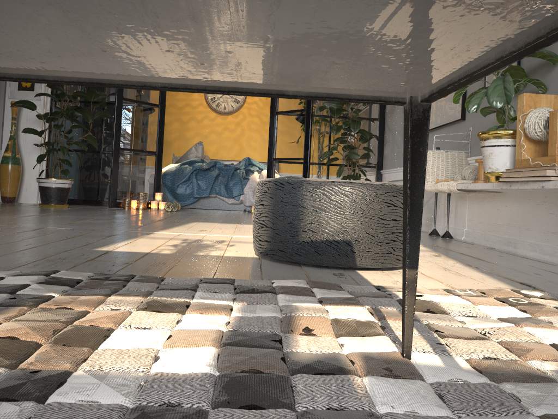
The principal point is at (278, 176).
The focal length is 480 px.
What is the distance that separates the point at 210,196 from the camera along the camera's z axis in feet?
20.2

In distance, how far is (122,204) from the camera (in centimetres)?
534

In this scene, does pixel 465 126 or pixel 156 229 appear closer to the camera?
pixel 156 229

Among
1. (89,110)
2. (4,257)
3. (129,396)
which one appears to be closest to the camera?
(129,396)

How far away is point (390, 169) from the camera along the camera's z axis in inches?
214

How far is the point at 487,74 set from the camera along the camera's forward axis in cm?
60

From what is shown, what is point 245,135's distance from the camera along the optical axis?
845cm

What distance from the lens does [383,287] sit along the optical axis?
1.42 metres

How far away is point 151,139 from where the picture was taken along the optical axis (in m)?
5.61

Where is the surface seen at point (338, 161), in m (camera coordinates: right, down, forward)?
(0.72, -0.19, 5.84)

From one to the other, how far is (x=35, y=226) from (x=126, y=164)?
2524 mm

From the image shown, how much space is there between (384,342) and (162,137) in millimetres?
5149

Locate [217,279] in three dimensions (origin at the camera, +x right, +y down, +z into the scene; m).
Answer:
(-0.18, 0.30, 1.39)

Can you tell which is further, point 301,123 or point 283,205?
point 301,123

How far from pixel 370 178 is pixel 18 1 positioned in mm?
5567

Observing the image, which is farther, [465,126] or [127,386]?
[465,126]

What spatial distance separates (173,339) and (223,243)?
5.47 ft

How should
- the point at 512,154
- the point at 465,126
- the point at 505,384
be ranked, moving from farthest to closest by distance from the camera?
the point at 465,126 → the point at 512,154 → the point at 505,384

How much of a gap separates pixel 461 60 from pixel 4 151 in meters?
5.66

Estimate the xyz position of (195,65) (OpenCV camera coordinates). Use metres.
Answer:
(-0.11, -0.15, 0.67)

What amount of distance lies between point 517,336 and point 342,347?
15.0 inches

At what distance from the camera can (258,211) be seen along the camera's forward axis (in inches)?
79.5

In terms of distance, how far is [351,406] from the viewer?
2.04ft
